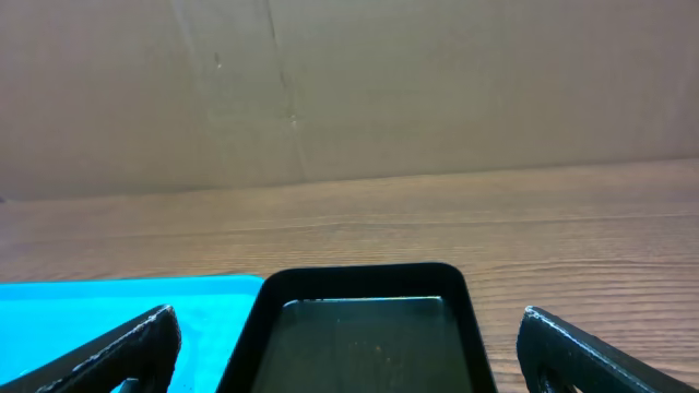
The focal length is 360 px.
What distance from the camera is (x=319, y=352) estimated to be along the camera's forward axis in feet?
1.002

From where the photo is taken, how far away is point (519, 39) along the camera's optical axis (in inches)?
19.85

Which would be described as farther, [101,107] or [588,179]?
[101,107]

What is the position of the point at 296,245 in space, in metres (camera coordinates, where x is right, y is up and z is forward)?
(-0.066, -0.066, 0.470)

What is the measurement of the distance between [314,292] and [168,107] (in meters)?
0.452

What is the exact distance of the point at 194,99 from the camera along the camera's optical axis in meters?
0.601

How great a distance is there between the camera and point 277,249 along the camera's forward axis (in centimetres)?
46.7

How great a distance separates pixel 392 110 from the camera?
0.573m

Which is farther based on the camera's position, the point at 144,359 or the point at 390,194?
the point at 390,194

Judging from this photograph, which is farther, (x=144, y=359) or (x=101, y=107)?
(x=101, y=107)

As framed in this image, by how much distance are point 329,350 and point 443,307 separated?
0.114m

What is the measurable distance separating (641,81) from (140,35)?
767mm

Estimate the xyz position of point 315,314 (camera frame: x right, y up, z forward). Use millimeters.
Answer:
(-30, -117, 346)

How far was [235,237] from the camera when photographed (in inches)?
19.99

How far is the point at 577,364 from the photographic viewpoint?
71 millimetres

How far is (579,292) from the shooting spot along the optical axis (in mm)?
334

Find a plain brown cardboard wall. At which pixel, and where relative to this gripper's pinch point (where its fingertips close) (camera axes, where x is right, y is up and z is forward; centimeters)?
(438, 88), offset (14.4, 20.0, 45.4)

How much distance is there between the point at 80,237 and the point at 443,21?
655mm
